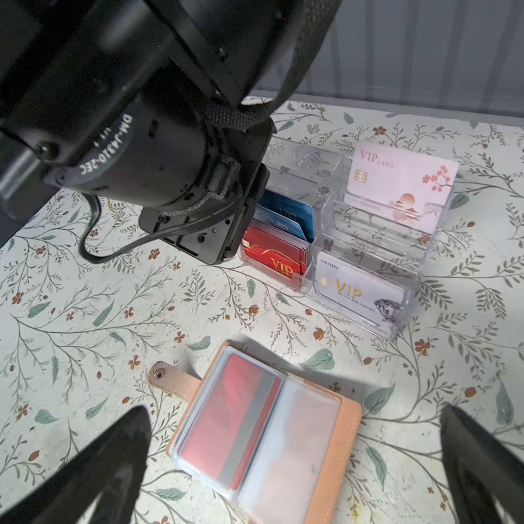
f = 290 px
To crop the white VIP card near (365, 293) out of the photo while keeping the blue credit card near (295, 210), which edge should you trim from: bottom or top? Format: JSON
Answer:
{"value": "bottom"}
If a push sent the red credit card near (269, 248) sliding toward the white VIP card near (365, 293), which direction would it head from the camera's viewpoint, left or right? Format: JSON
Answer:
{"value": "right"}
To carry something from the white VIP card near (365, 293) over to the red credit card near (269, 248), which direction in the camera image does the arm travel, right or left? Format: JSON
Answer:
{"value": "left"}
A vertical line starts at the photo's centre and slides sideways. To reach a side edge without ever crossing the pink VIP card near (400, 179), which way should it slide, left or right? Format: JSON
Answer:
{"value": "left"}
Going left to right through the image, is the pink VIP card near (400, 179) the first of the pink VIP card near (400, 179) and the blue credit card near (295, 210) you would count? Format: JSON
Answer:
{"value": "no"}
